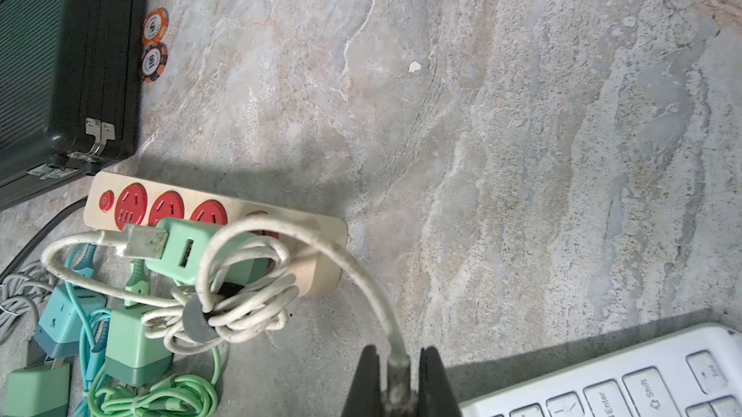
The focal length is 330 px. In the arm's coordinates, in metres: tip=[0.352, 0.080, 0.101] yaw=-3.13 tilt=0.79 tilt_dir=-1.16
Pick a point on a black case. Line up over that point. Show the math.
Black case: at (17, 90)
Spot straight below the gripper: (463, 319)
Error right in the image ≈ -0.393 m
Error up in the image ≈ 0.173 m
Image right, in the arm's axes = (cos(yaw), sin(yaw)) = (cos(-3.13), sin(-3.13)) = (-1.000, -0.012)
Image up, in the arm's axes = (-sin(yaw), cos(yaw)) = (0.012, -1.000)
Move = error right × image right + error up × image up = -0.393 × (-1.000, -0.012) + 0.173 × (0.012, -1.000) = (0.395, -0.168) m
Target = tip + move = (0.352, 0.080) + (0.395, -0.168) = (0.747, -0.088) m
Length of the move = √(0.395² + (-0.168)²) = 0.429 m
Lined up before the move (within 0.02 m)? 0.429 ≥ 0.02, so no
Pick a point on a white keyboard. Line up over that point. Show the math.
White keyboard: at (630, 406)
Spot straight below the gripper: (463, 319)
Error right in the image ≈ 0.073 m
Error up in the image ≈ -0.030 m
Image right, in the arm's axes = (cos(yaw), sin(yaw)) = (cos(-3.13), sin(-3.13)) = (-1.000, -0.012)
Image up, in the arm's axes = (-sin(yaw), cos(yaw)) = (0.012, -1.000)
Move = error right × image right + error up × image up = 0.073 × (-1.000, -0.012) + (-0.030) × (0.012, -1.000) = (-0.073, 0.029) m
Target = tip + move = (0.352, 0.080) + (-0.073, 0.029) = (0.279, 0.109) m
Length of the move = √((-0.073)² + 0.029²) = 0.079 m
Lined up before the move (within 0.02 m)? 0.079 ≥ 0.02, so no
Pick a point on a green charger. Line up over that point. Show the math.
Green charger: at (180, 254)
Spot straight below the gripper: (463, 319)
Error right in the image ≈ -0.122 m
Error up in the image ≈ 0.030 m
Image right, in the arm's axes = (cos(yaw), sin(yaw)) = (cos(-3.13), sin(-3.13)) = (-1.000, -0.012)
Image up, in the arm's axes = (-sin(yaw), cos(yaw)) = (0.012, -1.000)
Move = error right × image right + error up × image up = -0.122 × (-1.000, -0.012) + 0.030 × (0.012, -1.000) = (0.122, -0.029) m
Target = tip + move = (0.352, 0.080) + (0.122, -0.029) = (0.474, 0.051) m
Length of the move = √(0.122² + (-0.029)²) = 0.125 m
Lined up before the move (within 0.02 m)? 0.125 ≥ 0.02, so no
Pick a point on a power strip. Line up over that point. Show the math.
Power strip: at (319, 281)
Spot straight below the gripper: (463, 319)
Error right in the image ≈ -0.081 m
Error up in the image ≈ 0.018 m
Image right, in the arm's axes = (cos(yaw), sin(yaw)) = (cos(-3.13), sin(-3.13)) = (-1.000, -0.012)
Image up, in the arm's axes = (-sin(yaw), cos(yaw)) = (0.012, -1.000)
Move = error right × image right + error up × image up = -0.081 × (-1.000, -0.012) + 0.018 × (0.012, -1.000) = (0.081, -0.017) m
Target = tip + move = (0.352, 0.080) + (0.081, -0.017) = (0.433, 0.063) m
Length of the move = √(0.081² + (-0.017)²) = 0.083 m
Lined up before the move (within 0.02 m)? 0.083 ≥ 0.02, so no
